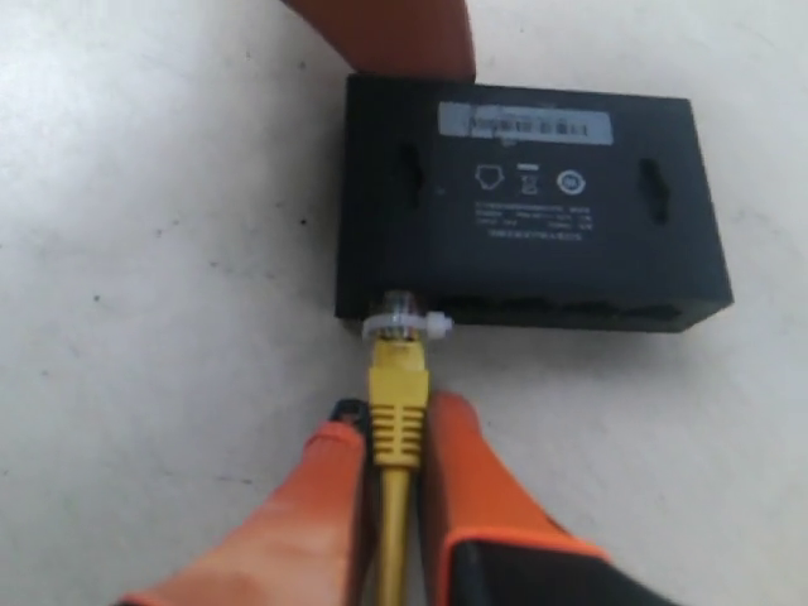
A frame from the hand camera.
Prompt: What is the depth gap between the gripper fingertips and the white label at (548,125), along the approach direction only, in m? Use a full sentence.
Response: The forward distance from the fingertips along the gripper's pointing direction to the white label at (548,125) is 0.037 m.

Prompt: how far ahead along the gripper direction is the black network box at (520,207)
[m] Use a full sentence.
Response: Along where the gripper points, the separation between its tips and the black network box at (520,207) is 0.021 m.

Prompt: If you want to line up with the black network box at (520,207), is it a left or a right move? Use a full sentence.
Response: The lateral correction needed for the black network box at (520,207) is to the right.

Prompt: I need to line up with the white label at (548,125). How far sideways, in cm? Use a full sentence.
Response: The lateral shift required before the jaws line up with the white label at (548,125) is 3.3 cm right.

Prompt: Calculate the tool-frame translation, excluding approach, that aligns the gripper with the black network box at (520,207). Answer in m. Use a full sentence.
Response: In the tool frame, pointing the fingers straight at the black network box at (520,207) calls for a shift of 0.025 m right and 0.041 m up.

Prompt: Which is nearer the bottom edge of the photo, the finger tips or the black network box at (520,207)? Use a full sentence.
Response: The finger tips are closer to the bottom edge than the black network box at (520,207).

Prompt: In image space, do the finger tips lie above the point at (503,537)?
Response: Yes.

